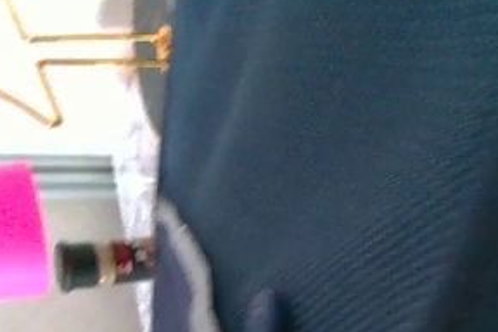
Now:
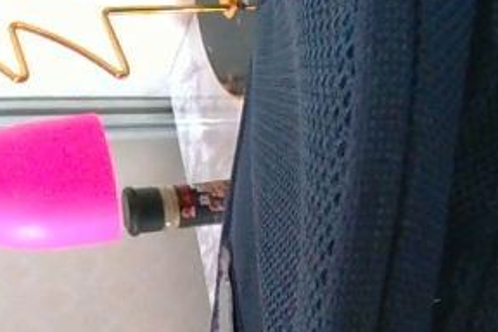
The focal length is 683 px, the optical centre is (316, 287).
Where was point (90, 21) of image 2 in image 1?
[24, 72]
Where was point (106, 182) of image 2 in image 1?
[36, 231]
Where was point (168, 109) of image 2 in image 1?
[108, 169]
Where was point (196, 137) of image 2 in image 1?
[135, 196]
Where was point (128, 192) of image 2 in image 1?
[61, 248]
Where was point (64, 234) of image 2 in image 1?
out of view
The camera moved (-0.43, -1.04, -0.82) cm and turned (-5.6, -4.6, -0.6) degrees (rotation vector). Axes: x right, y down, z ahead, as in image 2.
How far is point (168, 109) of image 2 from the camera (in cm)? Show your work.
Match in image 1: (108, 169)
Lens distortion: small
Without the rotation = (108, 169) rotated by (5.6, 4.6, 0.6) degrees = (164, 100)
Disparity in y = 100 - 109 = -9 px, too small to triangulate
Depth by eye ≈ 83.3 cm
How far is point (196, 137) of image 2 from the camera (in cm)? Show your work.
Match in image 1: (135, 196)
Lens distortion: small
Without the rotation = (135, 196) rotated by (5.6, 4.6, 0.6) degrees = (191, 128)
Disparity in y = 128 - 137 = -9 px, too small to triangulate
Depth by eye ≈ 71.4 cm
